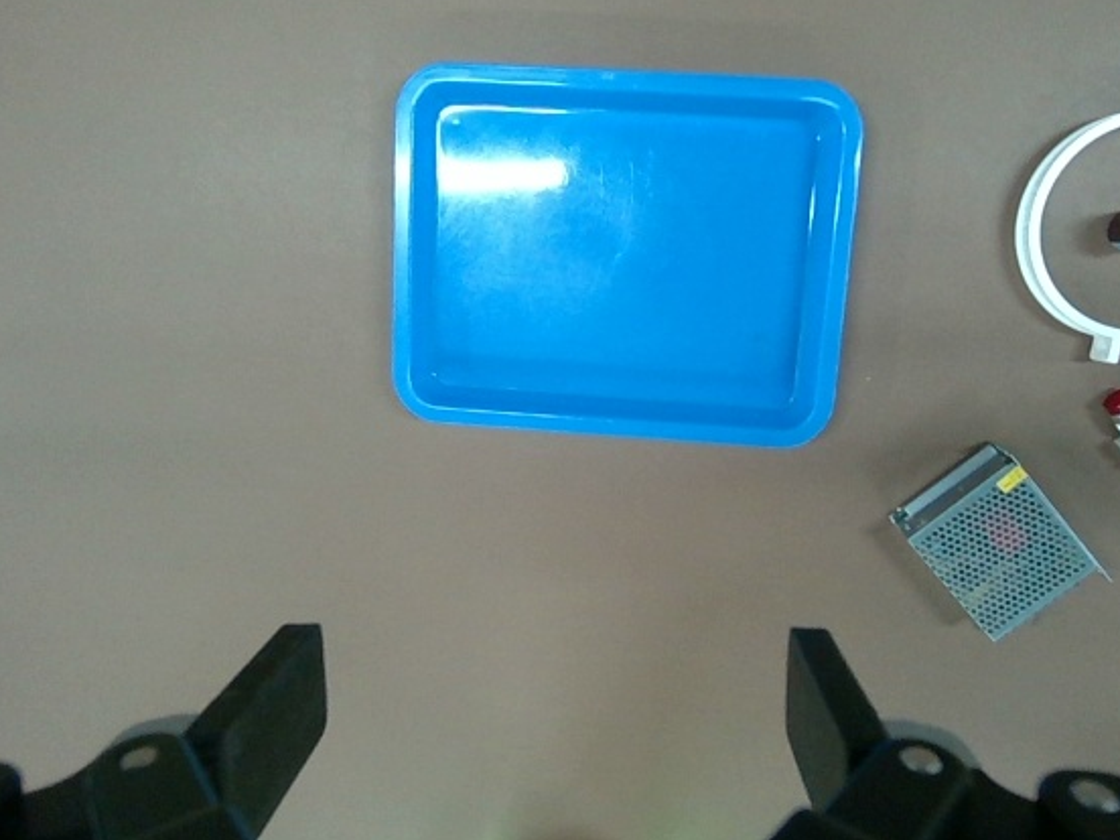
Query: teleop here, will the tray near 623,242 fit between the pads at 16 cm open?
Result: no
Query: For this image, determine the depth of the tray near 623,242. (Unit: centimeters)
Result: 60.1 cm
